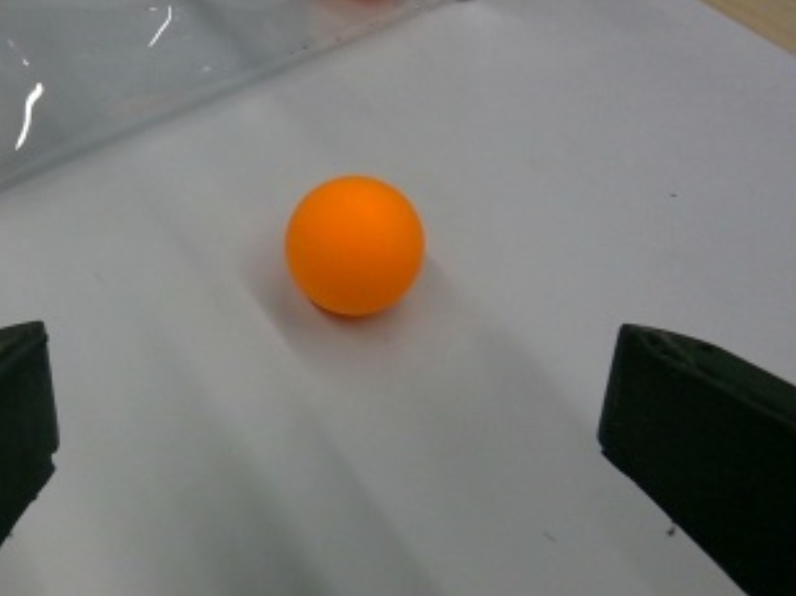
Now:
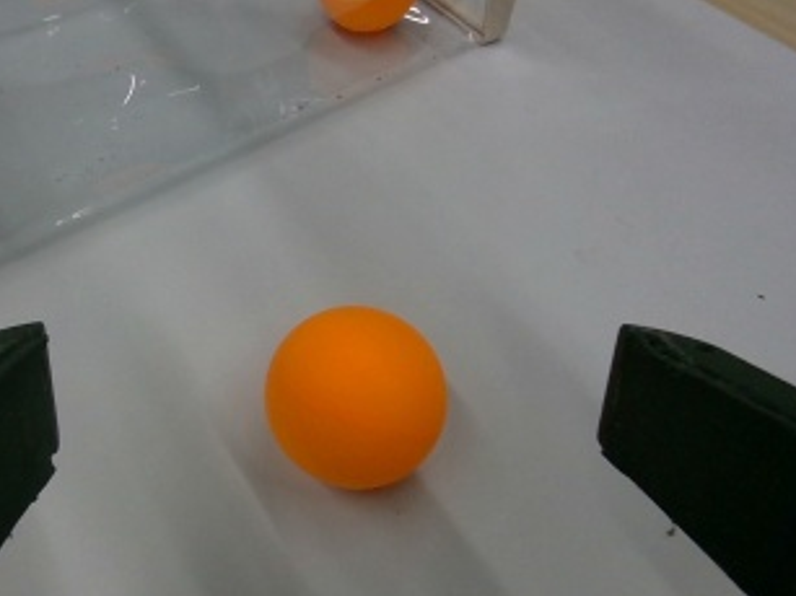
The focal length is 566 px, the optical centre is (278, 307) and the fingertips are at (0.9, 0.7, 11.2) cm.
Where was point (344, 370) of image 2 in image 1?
[348, 213]
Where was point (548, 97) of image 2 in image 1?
[512, 43]
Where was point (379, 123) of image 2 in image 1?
[371, 60]
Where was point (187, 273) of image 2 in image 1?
[215, 171]
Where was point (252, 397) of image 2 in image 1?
[272, 248]
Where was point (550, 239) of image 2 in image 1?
[510, 152]
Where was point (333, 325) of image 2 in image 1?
[340, 189]
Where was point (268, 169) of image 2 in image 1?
[278, 96]
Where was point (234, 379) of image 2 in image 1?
[255, 239]
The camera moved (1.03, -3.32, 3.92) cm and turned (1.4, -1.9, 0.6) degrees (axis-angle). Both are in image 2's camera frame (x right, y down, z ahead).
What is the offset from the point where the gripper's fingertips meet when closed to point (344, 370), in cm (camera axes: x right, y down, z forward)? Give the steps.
Match in image 1: (348, 213)
Lens distortion: small
With the camera's turn undone = (348, 213) rotated by (-1.4, 1.9, -0.6) degrees = (366, 226)
Shift in y = 226 - 370 = -144 px
Pixels from centre = 226 - 307 = -81 px
Depth = (focal length × move down - pixels from centre × move ahead) / shift = (566 × (-3.32) - (-81) × 3.92) / (-144) = (-1879.12 - (-317.52)) / (-144) = -1561.6 / (-144) = 10.8 cm
Right of the camera = (x - centre x) × depth / focal length = (344 - 278) × 10.8 / 566 = 1.3 cm
Down from the camera = (y - centre y) × depth / focal length = (370 - 307) × 10.8 / 566 = 1.2 cm
From the fingertips = (right, down, depth) - fingertips = (1.3, 1.2, 10.8) - (0.9, 0.7, 11.2) = (0.4, 0.5, -0.4) cm
Would the fingertips close on that exact spot? yes
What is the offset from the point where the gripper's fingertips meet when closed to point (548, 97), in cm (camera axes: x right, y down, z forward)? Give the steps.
Match in image 1: (512, 43)
Lens distortion: small
With the camera's turn undone = (512, 43) rotated by (-1.4, 1.9, -0.6) degrees = (529, 54)
Shift in y = 54 - 97 = -43 px
Pixels from centre = 54 - 307 = -253 px
Depth = (focal length × move down - pixels from centre × move ahead) / shift = (566 × (-3.32) - (-253) × 3.92) / (-43) = (-1879.12 - (-991.76)) / (-43) = -887.36 / (-43) = 20.6 cm
Right of the camera = (x - centre x) × depth / focal length = (548 - 278) × 20.6 / 566 = 9.8 cm
Down from the camera = (y - centre y) × depth / focal length = (97 - 307) × 20.6 / 566 = -7.6 cm
From the fingertips = (right, down, depth) - fingertips = (9.8, -7.6, 20.6) - (0.9, 0.7, 11.2) = (8.9, -8.3, 9.4) cm
Would the fingertips close on that exact spot? no
